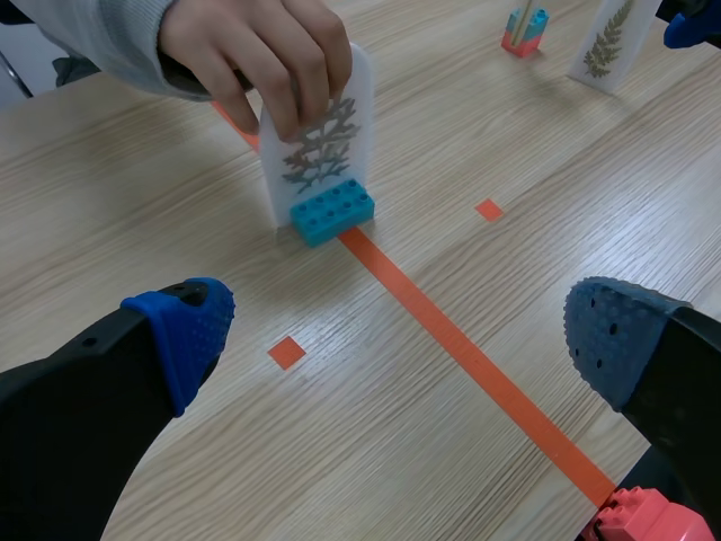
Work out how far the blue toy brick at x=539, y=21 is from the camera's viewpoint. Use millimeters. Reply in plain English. I'd estimate 491 millimeters.
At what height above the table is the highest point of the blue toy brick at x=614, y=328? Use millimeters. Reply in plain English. It reaches 230 millimeters.
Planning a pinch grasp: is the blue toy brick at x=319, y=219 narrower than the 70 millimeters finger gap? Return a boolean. True
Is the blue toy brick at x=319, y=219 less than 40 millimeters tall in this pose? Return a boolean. True
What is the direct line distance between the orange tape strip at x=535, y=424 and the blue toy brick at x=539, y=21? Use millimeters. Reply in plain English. Estimated: 440 millimeters.
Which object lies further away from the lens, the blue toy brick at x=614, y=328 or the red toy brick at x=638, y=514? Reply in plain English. I think the red toy brick.
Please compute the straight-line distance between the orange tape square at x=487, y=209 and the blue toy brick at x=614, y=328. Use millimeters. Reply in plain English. Close to 314 millimeters.
